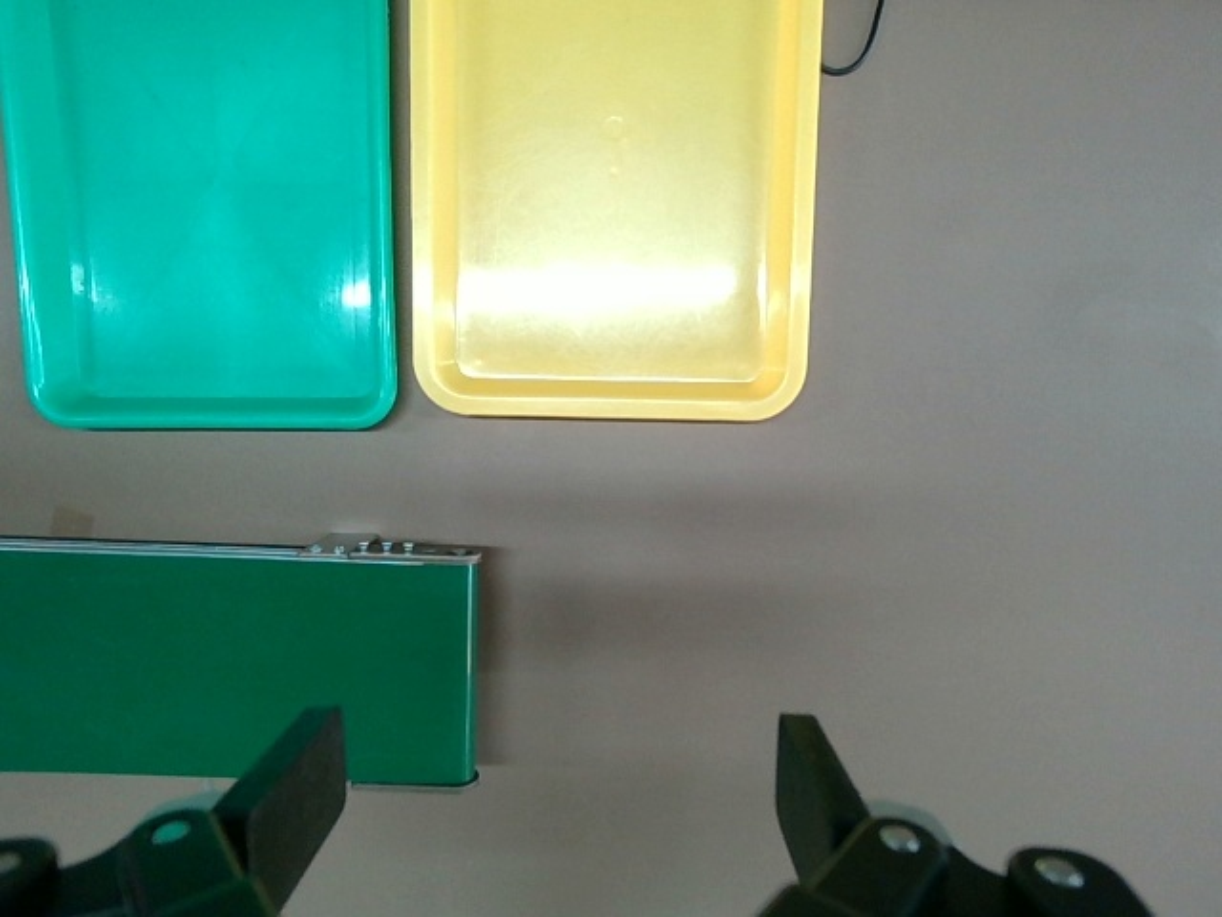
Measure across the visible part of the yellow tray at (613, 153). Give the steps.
True size: about 26.5 cm
Edge pixels: (413, 210), (812, 210)
Size in pixels = 812 - 413 = 399 px
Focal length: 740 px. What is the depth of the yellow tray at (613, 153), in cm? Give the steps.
Depth = focal length * true size / size in pixels = 740 * 26.5 / 399 = 49.1 cm
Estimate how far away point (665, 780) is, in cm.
55.7
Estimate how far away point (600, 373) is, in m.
0.523
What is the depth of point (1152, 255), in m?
0.514
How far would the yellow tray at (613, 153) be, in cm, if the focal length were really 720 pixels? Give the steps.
Depth = focal length * true size / size in pixels = 720 * 26.5 / 399 = 47.8 cm
